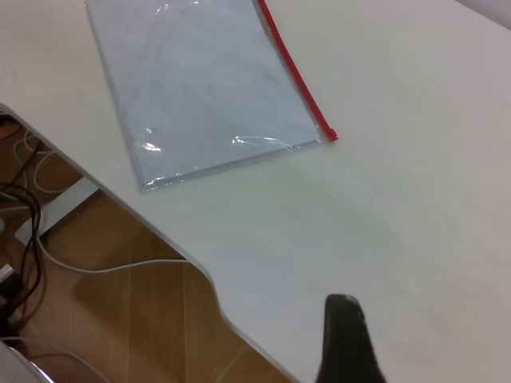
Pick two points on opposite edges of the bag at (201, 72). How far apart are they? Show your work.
Actual span: about 23.8 cm
Endpoints: (112, 96), (287, 50)
Apparent span = sqrt((287 - 112)^2 + (96 - 50)^2) = 181 px
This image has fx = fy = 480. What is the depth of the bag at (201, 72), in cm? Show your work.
Distance = focal length * actual span / apparent span = 480 * 23.8 / 181 = 63.1 cm
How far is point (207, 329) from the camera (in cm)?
124.8
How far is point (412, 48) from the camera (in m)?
0.683
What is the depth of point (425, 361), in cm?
46.1
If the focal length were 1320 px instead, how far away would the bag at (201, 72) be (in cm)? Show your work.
Distance = focal length * actual span / apparent span = 1320 * 23.8 / 181 = 173.6 cm
